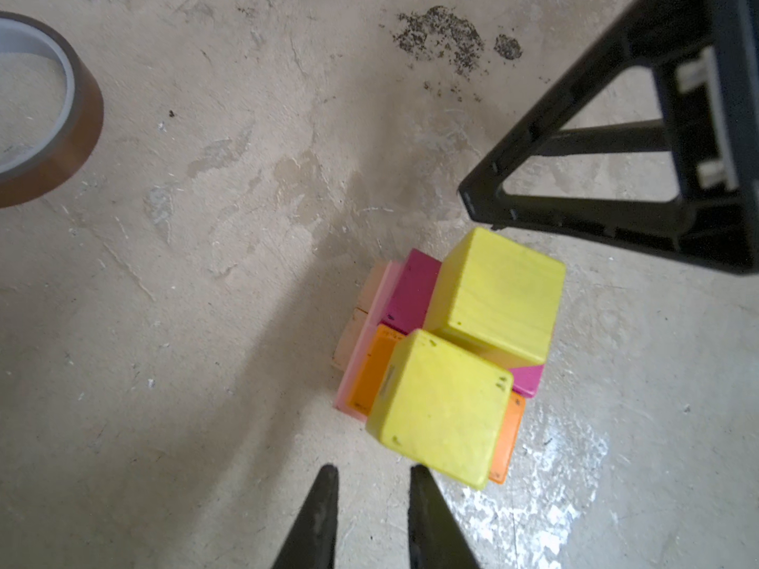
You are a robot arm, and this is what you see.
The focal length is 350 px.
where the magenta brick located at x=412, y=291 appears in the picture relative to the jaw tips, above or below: Above
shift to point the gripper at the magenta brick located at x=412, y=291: Right: 0.016 metres and up: 0.028 metres
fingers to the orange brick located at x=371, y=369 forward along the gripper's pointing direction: 0.034 metres
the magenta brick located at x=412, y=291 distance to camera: 0.129 metres
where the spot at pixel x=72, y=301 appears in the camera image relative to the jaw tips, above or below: Above
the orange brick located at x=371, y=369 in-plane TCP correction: Right: 0.001 metres and up: 0.010 metres
